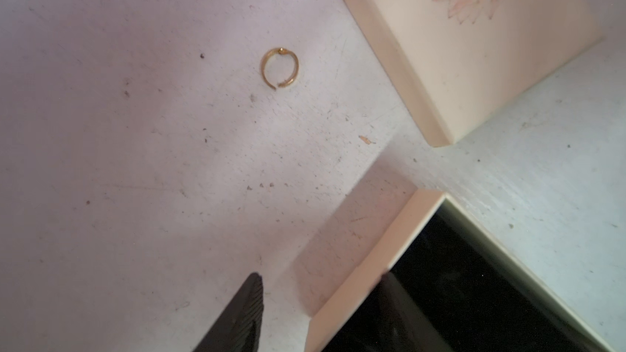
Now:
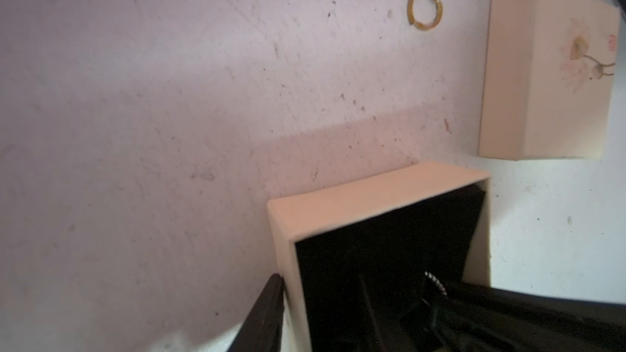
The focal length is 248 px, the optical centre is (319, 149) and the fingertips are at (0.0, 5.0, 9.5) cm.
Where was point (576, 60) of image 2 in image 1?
out of view
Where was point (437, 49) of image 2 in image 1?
[313, 86]
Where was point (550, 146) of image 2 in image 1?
[498, 95]
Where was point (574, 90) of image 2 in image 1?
[489, 15]
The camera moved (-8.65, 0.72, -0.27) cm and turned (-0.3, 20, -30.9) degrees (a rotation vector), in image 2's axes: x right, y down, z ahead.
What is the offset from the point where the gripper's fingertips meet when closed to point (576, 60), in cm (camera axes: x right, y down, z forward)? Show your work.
Match in image 1: out of view, so can't triangulate
Estimated depth ≈ 13.4 cm
Right of the camera ≈ 13.9 cm
Down from the camera ≈ -4.5 cm
Offset = (right, down, depth) - fingertips = (13.9, -4.5, 13.4) - (0.0, 5.0, 9.5) = (13.9, -9.5, 3.9) cm
If I closed now, would that point be between the fingertips? no
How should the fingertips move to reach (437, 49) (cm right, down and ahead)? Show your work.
Match in image 1: (313, 86)
Lens distortion: small
With the camera's turn undone = (313, 86) rotated by (0.3, -20, 30.9) degrees = (263, 64)
Disparity in x = 263 - 437 = -174 px
Pixels from centre = 263 - 319 = -56 px
Depth = (focal length · move right - pixels from centre · move ahead) / disparity = (248 · (-8.65) - (-56) · (-0.27)) / (-174) = (-2145.2 - 15.12) / (-174) = -2160.32 / (-174) = 12.4 cm
Right of the camera ≈ 5.9 cm
Down from the camera ≈ -4.7 cm
Offset = (right, down, depth) - fingertips = (5.9, -4.7, 12.4) - (0.0, 5.0, 9.5) = (5.9, -9.7, 2.9) cm
If I closed now, would that point be between the fingertips? no
